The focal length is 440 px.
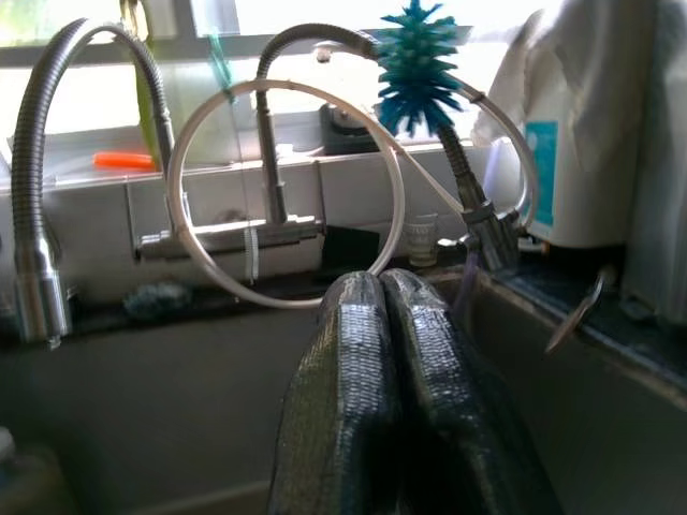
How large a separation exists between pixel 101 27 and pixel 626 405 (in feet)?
1.511

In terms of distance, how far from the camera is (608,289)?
376mm

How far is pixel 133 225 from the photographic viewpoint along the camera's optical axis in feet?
1.398

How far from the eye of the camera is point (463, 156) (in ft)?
1.056

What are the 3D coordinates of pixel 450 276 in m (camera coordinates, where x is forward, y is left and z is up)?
(0.480, -0.118, -0.019)

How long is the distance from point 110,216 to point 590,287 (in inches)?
18.73

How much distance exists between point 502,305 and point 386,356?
1.268ft

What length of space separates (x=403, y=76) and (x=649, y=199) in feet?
0.717

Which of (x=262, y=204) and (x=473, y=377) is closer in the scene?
(x=473, y=377)

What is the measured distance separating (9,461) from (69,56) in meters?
0.350

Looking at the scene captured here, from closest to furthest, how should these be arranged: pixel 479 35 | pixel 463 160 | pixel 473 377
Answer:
pixel 473 377 → pixel 463 160 → pixel 479 35

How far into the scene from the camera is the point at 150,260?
1.388 feet

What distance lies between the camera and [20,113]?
0.794 feet

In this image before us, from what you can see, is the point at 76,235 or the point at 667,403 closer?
the point at 667,403

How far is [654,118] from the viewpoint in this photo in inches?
12.99

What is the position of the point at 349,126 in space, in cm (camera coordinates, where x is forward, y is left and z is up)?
(50.2, -0.4, 15.8)

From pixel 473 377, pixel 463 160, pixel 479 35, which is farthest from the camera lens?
pixel 479 35

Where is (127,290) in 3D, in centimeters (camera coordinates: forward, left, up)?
(45.3, 23.4, -3.2)

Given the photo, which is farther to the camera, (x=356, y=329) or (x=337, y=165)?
(x=337, y=165)

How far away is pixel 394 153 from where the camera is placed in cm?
49.2

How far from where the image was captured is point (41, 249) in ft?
0.767

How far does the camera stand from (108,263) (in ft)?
1.457

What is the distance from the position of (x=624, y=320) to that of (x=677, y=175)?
11.4 cm
